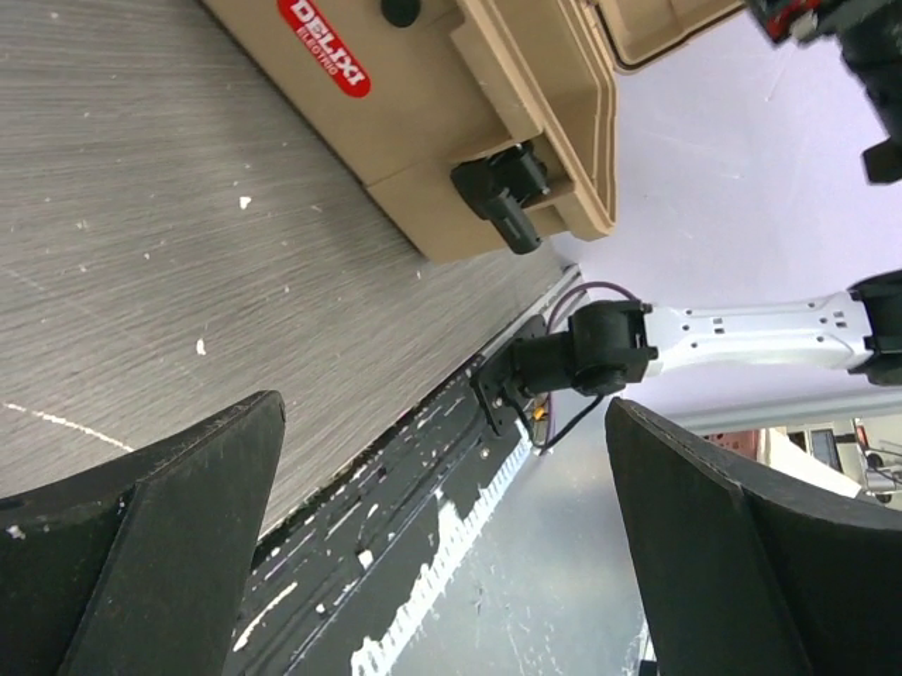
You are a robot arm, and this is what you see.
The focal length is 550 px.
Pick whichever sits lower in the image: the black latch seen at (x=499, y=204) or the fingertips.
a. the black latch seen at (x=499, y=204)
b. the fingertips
b.
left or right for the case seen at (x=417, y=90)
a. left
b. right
a.
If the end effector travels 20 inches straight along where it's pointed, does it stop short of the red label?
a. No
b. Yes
a.
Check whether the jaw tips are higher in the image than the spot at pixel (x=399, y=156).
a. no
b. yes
a.
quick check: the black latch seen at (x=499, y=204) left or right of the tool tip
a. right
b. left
a.
